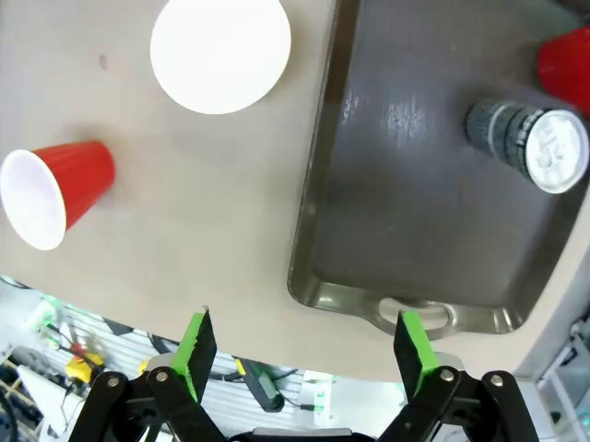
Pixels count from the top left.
How much distance separates the camera from the point at (171, 348) in inches?
Answer:
25.3 inches
What depth would a depth sensor at the camera report for the point at (71, 411) in inches?
Answer:
28.6 inches
the depth at the point at (221, 88) in inches?
Answer:
9.2 inches
How far back from the lens is the point at (468, 417) in inches?
Answer:
3.3 inches
The point at (510, 145) is how far from the camera in inches?
Answer:
7.0 inches
